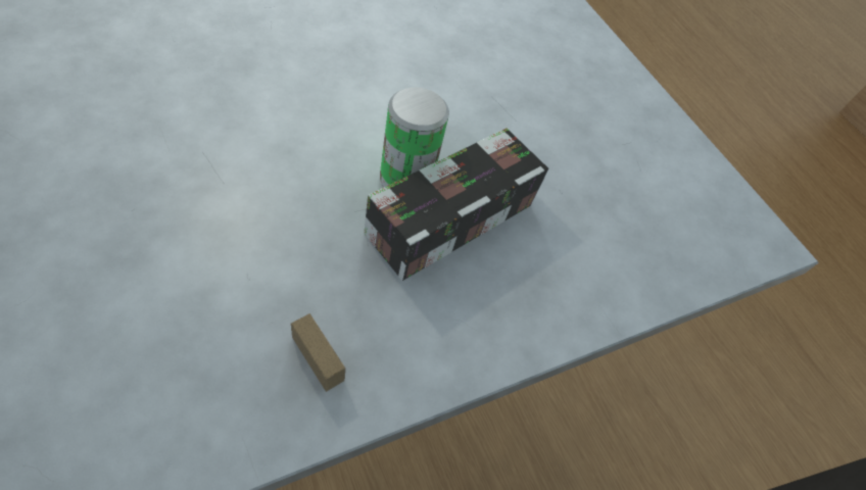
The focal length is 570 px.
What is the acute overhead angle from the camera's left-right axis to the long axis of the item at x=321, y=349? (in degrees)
54°
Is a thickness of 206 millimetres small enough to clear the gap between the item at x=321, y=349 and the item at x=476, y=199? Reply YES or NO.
NO
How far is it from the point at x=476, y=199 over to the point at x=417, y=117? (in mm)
107 millimetres
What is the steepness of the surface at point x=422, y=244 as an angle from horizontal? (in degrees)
89°
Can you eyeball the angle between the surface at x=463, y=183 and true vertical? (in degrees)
90°
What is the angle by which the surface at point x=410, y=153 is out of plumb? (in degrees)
0°
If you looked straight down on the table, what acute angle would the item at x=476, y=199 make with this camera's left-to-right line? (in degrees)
38°
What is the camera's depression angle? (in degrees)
55°
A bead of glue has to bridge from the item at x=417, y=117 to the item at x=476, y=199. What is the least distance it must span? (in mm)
7 millimetres
